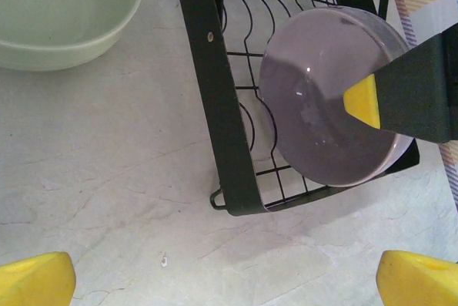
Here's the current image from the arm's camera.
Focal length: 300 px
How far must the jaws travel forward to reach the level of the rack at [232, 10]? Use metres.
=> 0.331 metres from the fingertips.
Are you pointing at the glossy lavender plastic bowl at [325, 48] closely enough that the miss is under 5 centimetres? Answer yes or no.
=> No
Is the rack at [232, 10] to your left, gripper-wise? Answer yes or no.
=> No
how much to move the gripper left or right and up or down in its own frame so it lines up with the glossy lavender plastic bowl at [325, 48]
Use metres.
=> It's 0.090 metres right and 0.039 metres up.
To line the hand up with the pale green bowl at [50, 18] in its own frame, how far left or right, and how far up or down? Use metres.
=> You'd move 0.140 metres left and 0.065 metres up.
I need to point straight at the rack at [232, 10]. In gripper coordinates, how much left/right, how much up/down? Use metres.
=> Move the gripper 0.012 metres right and 0.068 metres up.
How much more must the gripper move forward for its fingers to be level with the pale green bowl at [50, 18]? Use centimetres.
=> Around 19.8 centimetres forward.
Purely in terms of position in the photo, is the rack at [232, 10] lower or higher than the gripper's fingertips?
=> The rack at [232, 10] is higher in the photo.
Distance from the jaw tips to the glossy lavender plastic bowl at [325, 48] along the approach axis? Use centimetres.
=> 20.9 centimetres or so.
